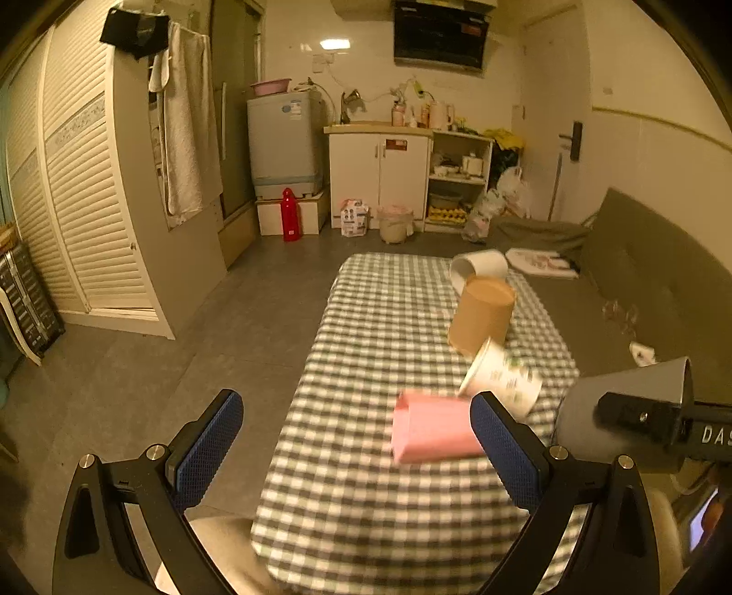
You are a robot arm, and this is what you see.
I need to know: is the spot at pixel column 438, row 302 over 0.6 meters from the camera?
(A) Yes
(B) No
B
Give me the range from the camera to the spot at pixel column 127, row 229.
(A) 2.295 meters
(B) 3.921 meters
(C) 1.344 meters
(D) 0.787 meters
D
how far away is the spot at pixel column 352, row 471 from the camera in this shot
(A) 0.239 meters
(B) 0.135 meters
A
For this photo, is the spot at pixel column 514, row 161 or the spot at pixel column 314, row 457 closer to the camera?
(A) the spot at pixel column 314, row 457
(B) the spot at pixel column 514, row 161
A
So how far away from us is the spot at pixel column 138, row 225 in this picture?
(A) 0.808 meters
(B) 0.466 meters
A
